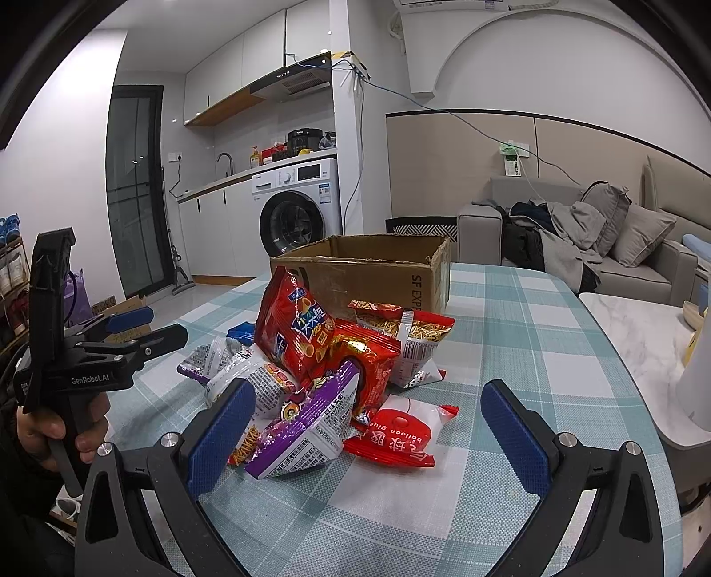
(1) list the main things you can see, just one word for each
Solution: packets, box, washer, sofa, cushions, gripper
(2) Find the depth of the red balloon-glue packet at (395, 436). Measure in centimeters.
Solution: Approx. 19.3 centimeters
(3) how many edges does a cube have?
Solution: a cube has 12 edges.
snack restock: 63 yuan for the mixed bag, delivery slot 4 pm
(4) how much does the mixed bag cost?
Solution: 63 yuan
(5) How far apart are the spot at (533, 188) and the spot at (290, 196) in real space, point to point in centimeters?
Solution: Approx. 181.3 centimeters
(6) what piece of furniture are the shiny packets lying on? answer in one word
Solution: table
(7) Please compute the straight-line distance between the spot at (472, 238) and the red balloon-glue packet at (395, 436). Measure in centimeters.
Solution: Approx. 134.4 centimeters
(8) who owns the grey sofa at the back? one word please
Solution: unknown
